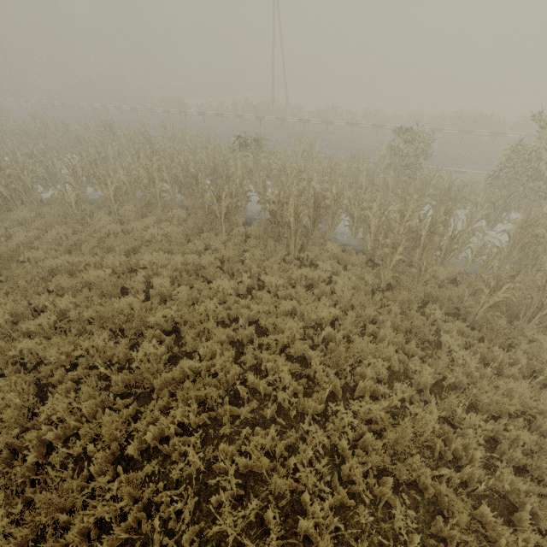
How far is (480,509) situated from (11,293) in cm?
981

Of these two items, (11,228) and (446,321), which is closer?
(446,321)

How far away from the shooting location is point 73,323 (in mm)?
6016

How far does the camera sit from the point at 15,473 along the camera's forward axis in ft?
12.0

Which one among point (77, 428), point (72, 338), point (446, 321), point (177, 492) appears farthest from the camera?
point (446, 321)

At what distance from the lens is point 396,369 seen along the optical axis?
5.35 meters

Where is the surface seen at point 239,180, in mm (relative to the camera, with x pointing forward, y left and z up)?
(10320, 1274, 3499)

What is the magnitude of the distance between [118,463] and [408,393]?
15.8 feet

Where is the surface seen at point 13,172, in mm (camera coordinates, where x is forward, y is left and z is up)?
(10469, 9962, 3877)

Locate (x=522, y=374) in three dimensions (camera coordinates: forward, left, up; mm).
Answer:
(5344, -4868, -1979)

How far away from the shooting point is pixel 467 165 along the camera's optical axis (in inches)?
595

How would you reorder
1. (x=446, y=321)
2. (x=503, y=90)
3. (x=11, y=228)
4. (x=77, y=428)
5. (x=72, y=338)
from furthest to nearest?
(x=503, y=90) > (x=11, y=228) > (x=446, y=321) > (x=72, y=338) > (x=77, y=428)

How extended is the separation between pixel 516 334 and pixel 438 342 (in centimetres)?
158

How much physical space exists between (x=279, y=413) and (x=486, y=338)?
14.4 feet

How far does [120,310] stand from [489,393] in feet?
24.1

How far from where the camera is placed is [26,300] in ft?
21.9

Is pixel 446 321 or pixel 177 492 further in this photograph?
pixel 446 321

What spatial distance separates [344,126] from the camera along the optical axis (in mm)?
23969

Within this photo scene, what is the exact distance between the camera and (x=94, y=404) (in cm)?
459

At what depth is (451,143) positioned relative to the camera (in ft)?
63.6

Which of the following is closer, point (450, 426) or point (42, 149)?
point (450, 426)

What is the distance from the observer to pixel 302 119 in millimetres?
22719
